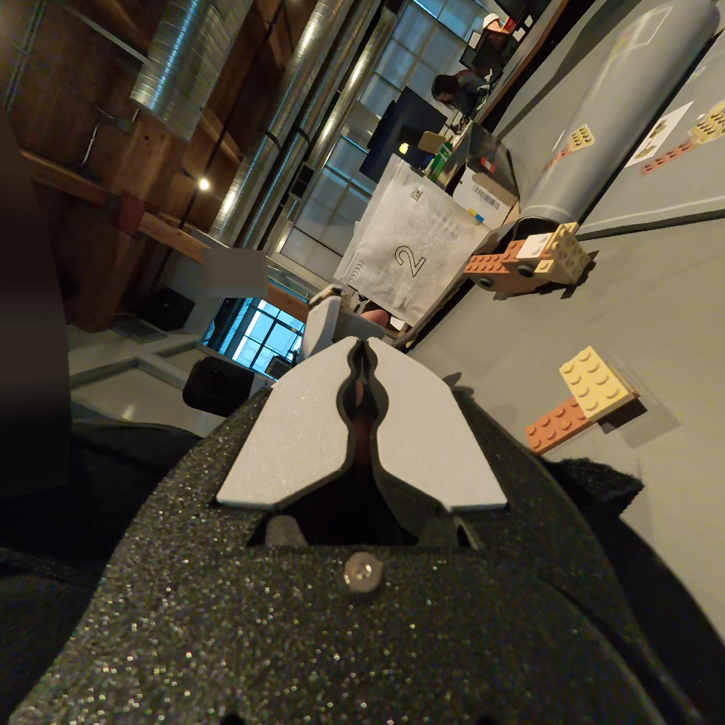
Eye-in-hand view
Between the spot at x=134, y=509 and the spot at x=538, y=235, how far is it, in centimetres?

35.7 centimetres.

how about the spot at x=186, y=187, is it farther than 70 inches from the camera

Yes.

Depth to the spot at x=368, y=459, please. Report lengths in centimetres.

25.1 centimetres.

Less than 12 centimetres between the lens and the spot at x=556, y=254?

No.

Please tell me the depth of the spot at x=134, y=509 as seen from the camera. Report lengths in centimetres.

24.8 centimetres.

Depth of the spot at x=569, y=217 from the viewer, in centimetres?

19.3 centimetres.

